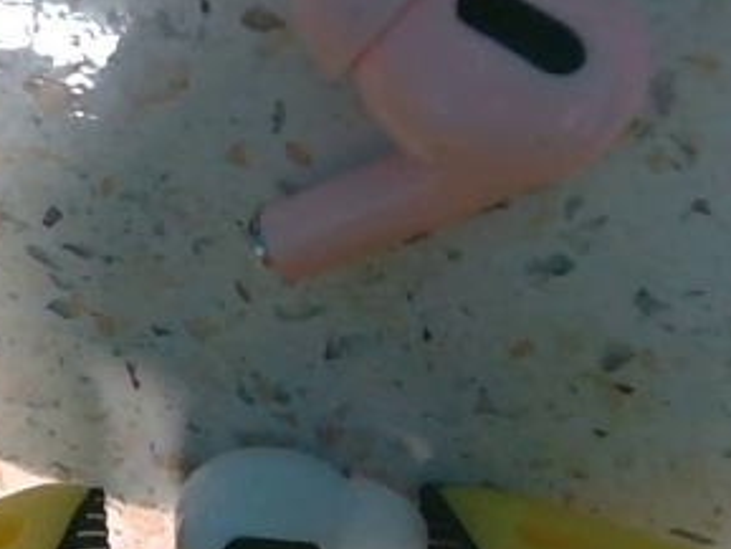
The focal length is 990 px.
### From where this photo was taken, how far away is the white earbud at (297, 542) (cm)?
8.6 cm

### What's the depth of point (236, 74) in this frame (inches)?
2.8 in

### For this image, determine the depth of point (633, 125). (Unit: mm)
70 mm

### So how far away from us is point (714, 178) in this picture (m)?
0.072 m

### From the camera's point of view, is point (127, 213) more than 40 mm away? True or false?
true

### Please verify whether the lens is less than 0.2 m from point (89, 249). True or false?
true

